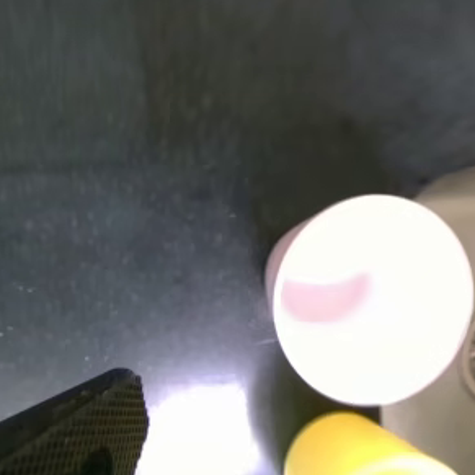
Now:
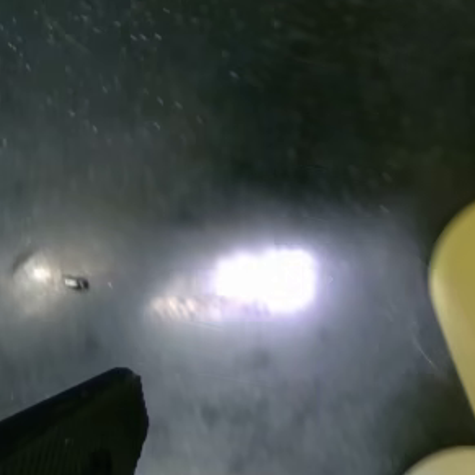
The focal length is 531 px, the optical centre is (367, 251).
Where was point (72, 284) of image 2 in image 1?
out of view
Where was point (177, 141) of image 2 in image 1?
hidden
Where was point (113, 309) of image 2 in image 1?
out of view
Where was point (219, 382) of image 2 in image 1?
out of view
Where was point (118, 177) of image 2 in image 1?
out of view
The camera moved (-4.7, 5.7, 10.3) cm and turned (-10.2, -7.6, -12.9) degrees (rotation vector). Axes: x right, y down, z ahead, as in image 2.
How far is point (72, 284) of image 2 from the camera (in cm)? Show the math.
In image 1: out of view, so can't triangulate
Depth ≈ 15.7 cm
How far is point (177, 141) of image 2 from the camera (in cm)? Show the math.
In image 1: hidden, so can't triangulate
Depth ≈ 15.2 cm
